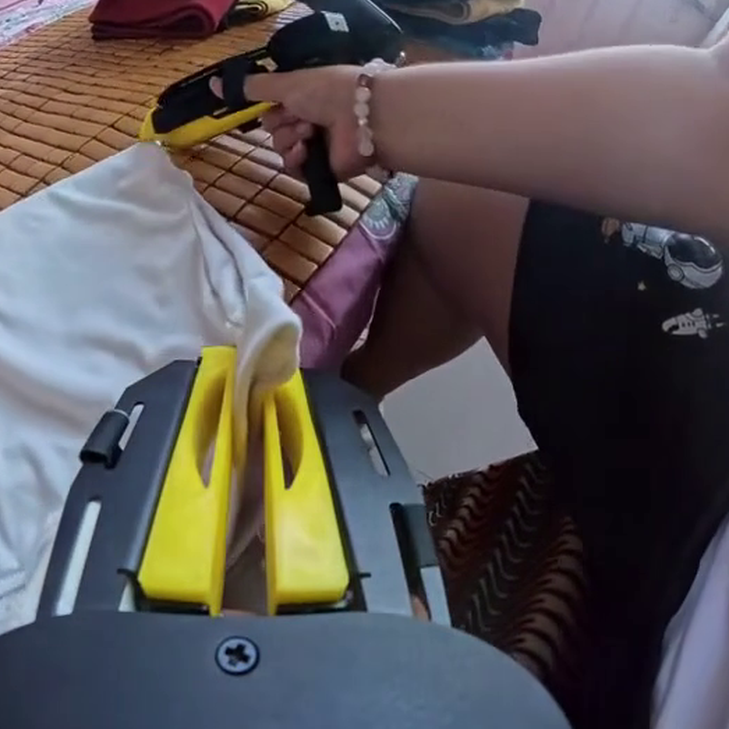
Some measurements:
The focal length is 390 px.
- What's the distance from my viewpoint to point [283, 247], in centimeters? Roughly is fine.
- I'd say 30 centimeters.
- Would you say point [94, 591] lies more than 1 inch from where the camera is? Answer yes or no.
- yes
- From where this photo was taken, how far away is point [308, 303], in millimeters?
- 307 millimeters or so.
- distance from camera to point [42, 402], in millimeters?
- I'd estimate 197 millimeters.
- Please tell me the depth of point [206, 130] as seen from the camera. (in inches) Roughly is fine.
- 11 inches.
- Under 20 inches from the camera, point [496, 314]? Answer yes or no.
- yes
